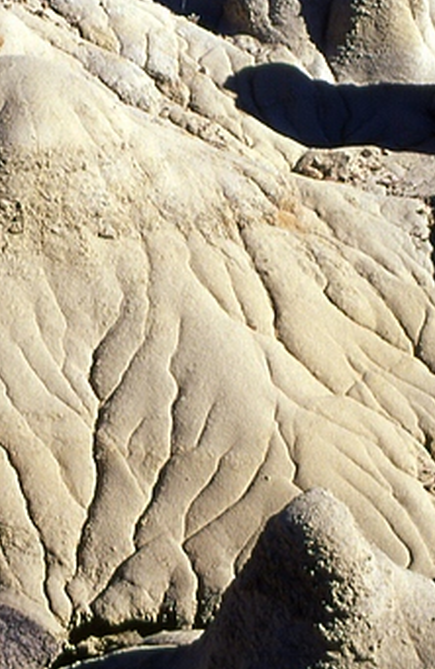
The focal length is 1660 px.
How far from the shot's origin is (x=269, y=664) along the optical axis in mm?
8446

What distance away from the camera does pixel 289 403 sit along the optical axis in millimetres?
12357

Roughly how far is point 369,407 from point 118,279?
7.10 ft

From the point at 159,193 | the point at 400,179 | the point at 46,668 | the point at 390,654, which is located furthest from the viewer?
the point at 400,179

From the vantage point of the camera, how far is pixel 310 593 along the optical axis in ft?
27.4

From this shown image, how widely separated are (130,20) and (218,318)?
5.42 meters

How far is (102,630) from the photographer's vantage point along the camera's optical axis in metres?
11.1

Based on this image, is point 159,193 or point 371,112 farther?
point 371,112

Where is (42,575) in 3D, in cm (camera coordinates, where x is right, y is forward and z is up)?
(-118, 1127, -161)

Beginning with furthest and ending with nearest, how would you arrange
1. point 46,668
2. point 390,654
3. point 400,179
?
point 400,179
point 46,668
point 390,654

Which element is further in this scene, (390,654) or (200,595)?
(200,595)

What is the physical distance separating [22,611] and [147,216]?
10.8 ft

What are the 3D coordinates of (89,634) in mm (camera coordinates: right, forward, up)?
(-847, 11100, -1965)

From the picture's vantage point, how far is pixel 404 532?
39.5ft

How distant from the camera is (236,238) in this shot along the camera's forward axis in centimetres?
1325

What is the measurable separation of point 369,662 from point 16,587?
3553mm

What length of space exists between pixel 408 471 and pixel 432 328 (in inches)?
63.9

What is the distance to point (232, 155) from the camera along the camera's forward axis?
14.5m

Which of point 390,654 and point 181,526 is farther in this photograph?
point 181,526

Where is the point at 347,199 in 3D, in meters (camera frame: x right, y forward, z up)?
(1.16, 14.70, 1.20)

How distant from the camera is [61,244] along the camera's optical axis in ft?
40.4

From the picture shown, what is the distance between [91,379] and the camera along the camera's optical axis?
12.2m

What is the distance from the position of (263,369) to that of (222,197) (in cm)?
166
